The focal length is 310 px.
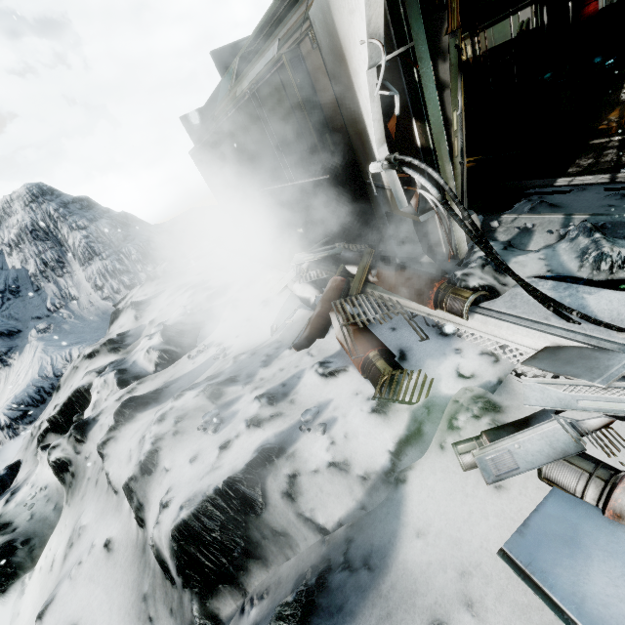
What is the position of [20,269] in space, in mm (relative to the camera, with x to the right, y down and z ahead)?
(-11106, -1656, 11906)

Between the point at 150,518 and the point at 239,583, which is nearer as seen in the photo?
the point at 239,583

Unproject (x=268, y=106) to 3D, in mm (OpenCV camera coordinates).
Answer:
(-658, -3045, 4629)

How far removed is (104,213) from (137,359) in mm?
10566

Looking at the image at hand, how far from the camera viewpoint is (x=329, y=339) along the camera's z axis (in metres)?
3.75

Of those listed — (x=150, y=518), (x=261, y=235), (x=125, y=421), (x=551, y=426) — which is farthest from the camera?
(x=261, y=235)

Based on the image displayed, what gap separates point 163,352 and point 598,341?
5.53 m

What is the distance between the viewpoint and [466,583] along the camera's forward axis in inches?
67.8

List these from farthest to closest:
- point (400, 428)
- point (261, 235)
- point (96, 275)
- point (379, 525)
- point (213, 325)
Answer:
point (96, 275)
point (261, 235)
point (213, 325)
point (400, 428)
point (379, 525)

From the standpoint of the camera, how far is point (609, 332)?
2102mm

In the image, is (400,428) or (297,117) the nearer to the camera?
(400,428)

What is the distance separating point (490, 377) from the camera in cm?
251

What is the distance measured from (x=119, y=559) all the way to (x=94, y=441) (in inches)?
81.3

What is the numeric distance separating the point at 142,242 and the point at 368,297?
11.5m

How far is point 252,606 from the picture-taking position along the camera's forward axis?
2105 mm

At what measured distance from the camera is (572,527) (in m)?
1.54

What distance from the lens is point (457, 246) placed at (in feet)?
11.4

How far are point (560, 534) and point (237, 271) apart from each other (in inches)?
282

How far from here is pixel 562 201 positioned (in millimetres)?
4402

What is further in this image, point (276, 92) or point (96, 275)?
point (96, 275)

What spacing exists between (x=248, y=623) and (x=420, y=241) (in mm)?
3921

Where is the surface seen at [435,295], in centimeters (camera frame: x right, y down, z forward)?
(117, -16, 299)

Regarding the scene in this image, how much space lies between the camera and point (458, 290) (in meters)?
2.84
